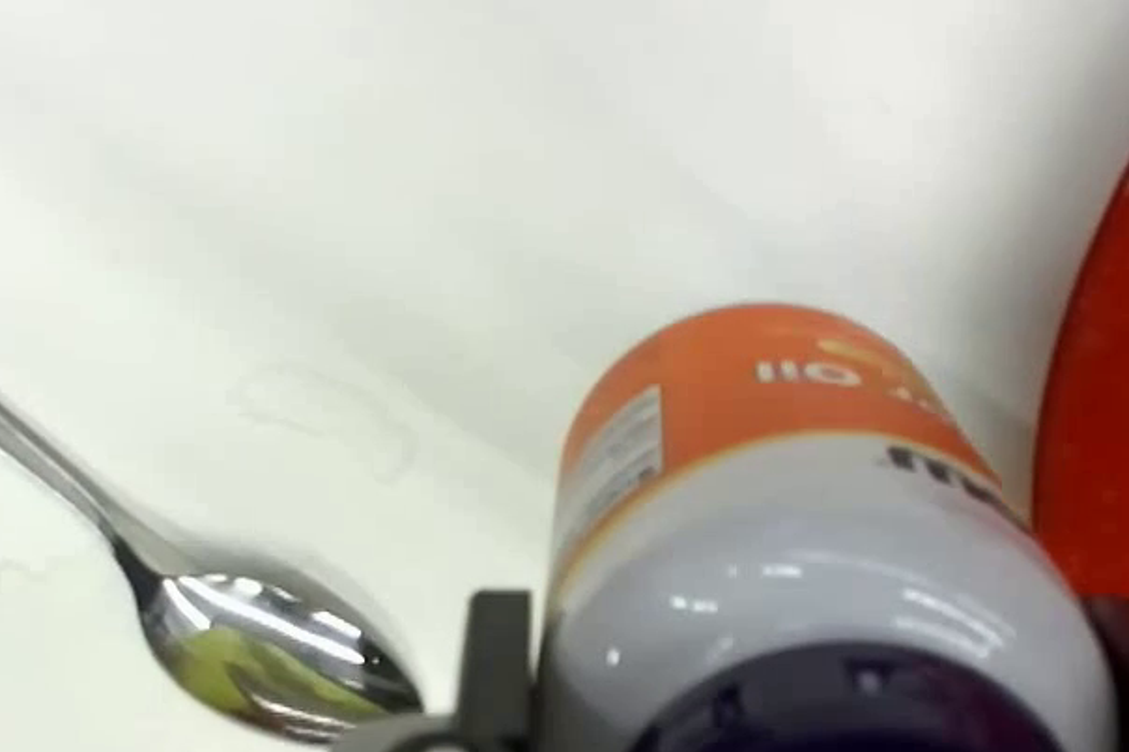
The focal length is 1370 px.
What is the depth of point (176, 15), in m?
0.241
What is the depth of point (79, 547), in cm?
30.7
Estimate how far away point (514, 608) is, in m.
0.152
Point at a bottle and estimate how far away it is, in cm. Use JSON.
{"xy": [830, 721], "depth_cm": 11.8}
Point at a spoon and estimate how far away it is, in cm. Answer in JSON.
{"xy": [266, 655], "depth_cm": 30.2}
